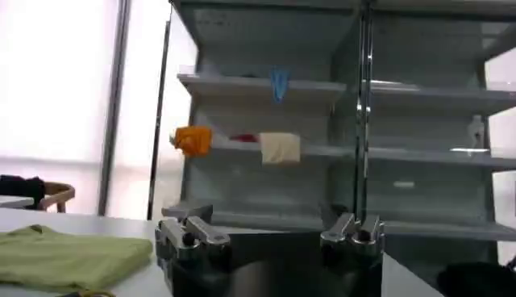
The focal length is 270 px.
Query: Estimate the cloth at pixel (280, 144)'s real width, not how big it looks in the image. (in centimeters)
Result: 19.2
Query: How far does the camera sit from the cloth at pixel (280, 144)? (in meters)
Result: 1.333
